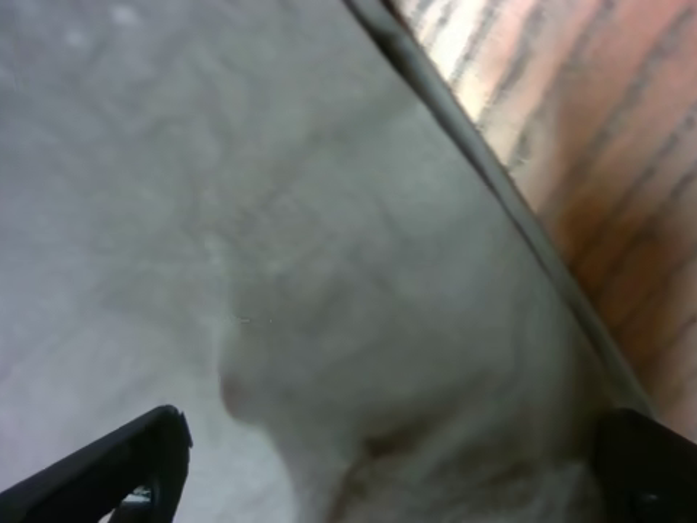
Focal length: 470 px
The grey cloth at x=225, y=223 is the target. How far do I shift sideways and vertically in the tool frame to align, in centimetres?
Left: 4.1 centimetres, then up: 3.2 centimetres

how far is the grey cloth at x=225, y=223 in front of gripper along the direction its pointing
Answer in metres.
Around 0.036 metres

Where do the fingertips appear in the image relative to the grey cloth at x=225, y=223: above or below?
Below

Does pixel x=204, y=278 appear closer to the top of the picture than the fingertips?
Yes

